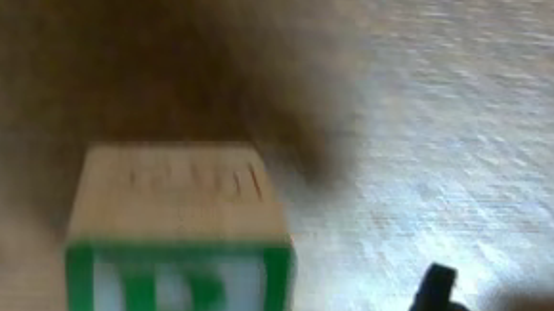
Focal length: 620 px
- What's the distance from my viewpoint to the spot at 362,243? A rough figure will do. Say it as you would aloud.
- Twelve centimetres
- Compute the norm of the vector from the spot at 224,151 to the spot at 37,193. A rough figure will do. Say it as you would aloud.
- Three centimetres
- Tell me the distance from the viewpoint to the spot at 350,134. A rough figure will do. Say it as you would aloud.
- Eleven centimetres
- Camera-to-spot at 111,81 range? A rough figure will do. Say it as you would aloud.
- Ten centimetres
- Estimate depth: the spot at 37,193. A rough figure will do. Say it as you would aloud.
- Eleven centimetres
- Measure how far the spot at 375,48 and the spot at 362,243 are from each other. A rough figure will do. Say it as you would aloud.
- Four centimetres
